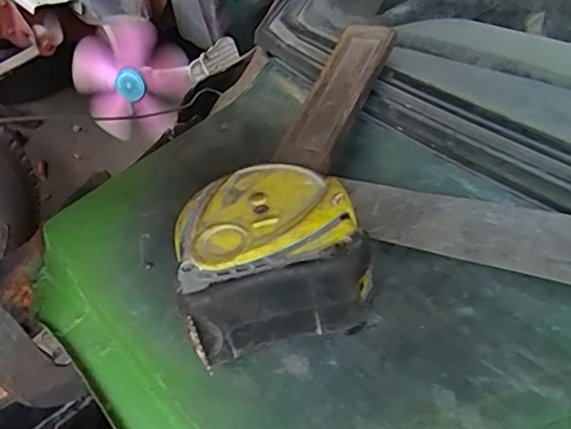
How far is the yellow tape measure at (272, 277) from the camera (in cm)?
20.0
